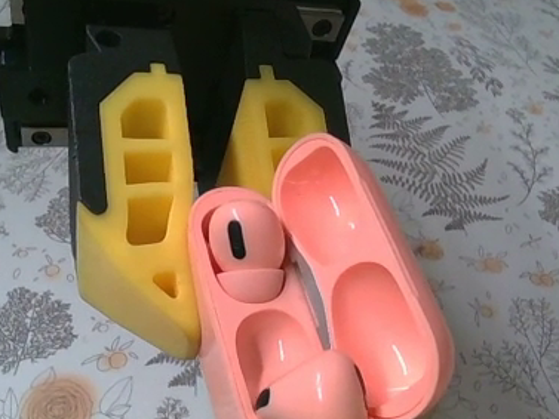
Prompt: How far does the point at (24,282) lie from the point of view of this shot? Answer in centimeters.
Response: 35.6 centimeters

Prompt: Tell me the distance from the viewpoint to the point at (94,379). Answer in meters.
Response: 0.316 meters

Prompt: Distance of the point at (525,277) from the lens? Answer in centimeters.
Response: 40.9 centimeters

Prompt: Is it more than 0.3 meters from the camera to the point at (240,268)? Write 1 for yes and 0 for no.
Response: 0

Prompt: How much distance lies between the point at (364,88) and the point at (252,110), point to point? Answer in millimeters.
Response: 425 millimeters

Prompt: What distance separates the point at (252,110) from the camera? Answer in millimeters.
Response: 142 millimeters

